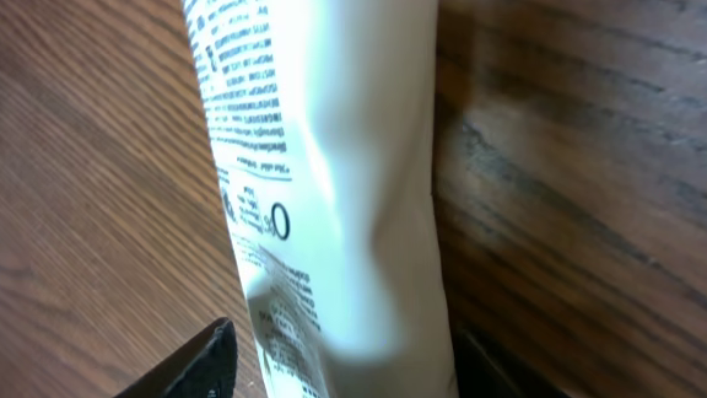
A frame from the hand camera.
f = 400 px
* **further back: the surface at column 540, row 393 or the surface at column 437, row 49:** The surface at column 437, row 49
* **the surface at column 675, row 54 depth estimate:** 73 millimeters
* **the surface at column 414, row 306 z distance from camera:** 73 millimeters
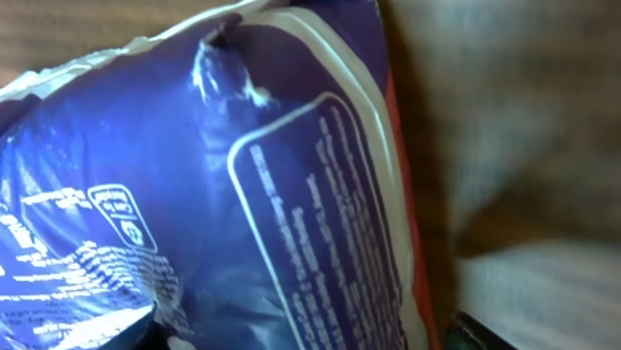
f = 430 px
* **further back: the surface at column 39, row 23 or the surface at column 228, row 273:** The surface at column 39, row 23
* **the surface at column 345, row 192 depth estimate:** 68 millimeters
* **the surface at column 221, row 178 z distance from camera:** 62 millimeters
